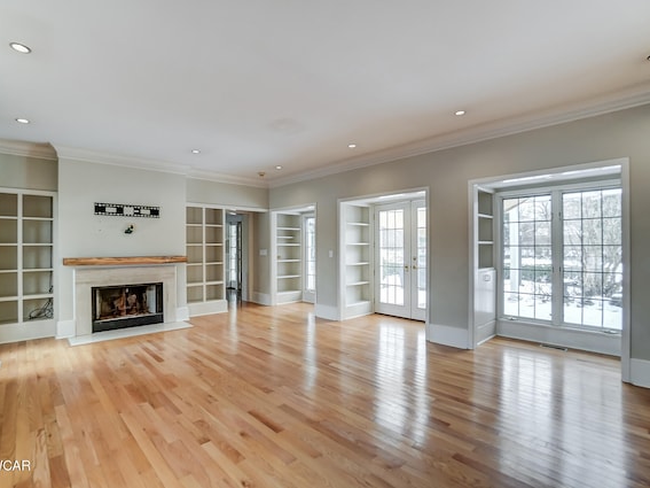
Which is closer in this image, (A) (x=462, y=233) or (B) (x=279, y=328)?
(A) (x=462, y=233)

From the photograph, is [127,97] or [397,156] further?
[397,156]

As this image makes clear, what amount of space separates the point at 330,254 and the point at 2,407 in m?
4.77

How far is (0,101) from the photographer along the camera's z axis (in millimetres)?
3363

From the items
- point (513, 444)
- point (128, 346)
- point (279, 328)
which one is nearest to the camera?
point (513, 444)

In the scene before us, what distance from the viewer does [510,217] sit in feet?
17.1

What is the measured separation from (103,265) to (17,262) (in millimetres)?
1147

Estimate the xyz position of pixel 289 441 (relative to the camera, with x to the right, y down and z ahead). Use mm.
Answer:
(-253, 1383, 2379)

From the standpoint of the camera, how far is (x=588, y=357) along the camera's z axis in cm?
424

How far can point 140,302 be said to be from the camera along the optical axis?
19.2ft

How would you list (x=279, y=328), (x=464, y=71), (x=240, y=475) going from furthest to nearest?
(x=279, y=328) > (x=464, y=71) > (x=240, y=475)

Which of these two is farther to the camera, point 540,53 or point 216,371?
point 216,371

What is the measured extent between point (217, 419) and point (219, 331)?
286cm

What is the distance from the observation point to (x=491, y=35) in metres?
2.49

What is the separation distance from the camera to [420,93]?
135 inches

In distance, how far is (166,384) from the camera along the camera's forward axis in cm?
333

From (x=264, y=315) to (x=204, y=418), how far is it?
13.1 feet

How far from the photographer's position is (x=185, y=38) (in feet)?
7.95

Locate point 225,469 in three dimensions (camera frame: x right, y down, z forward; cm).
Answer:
(-62, 138, 207)

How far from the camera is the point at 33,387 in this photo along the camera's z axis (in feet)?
10.5

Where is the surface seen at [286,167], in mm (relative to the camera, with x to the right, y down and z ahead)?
(-743, -1442, 6380)

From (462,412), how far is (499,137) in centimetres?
326

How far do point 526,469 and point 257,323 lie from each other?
4555 mm
